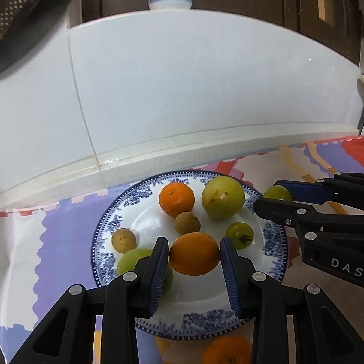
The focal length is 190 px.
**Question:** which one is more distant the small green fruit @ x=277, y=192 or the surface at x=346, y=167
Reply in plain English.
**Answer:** Between the surface at x=346, y=167 and the small green fruit @ x=277, y=192, the one that lies farther from the camera is the surface at x=346, y=167.

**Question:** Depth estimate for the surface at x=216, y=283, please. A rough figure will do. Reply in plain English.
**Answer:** As far as I can tell, the surface at x=216, y=283 is 15 centimeters from the camera.

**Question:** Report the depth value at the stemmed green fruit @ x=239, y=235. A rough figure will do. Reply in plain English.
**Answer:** Along the camera's viewing axis, the stemmed green fruit @ x=239, y=235 is 17 centimeters out.

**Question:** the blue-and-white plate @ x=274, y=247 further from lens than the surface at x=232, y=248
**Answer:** yes

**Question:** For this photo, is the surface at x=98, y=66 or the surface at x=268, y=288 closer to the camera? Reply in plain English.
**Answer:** Between the surface at x=98, y=66 and the surface at x=268, y=288, the one that comes first in depth is the surface at x=268, y=288.

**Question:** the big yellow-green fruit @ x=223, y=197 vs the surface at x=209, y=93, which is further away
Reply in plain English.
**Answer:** Between the big yellow-green fruit @ x=223, y=197 and the surface at x=209, y=93, the one lying at greater depth is the surface at x=209, y=93.

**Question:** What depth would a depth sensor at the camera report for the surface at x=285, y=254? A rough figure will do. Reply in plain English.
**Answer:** Seen from the camera, the surface at x=285, y=254 lies at a depth of 16 centimeters.

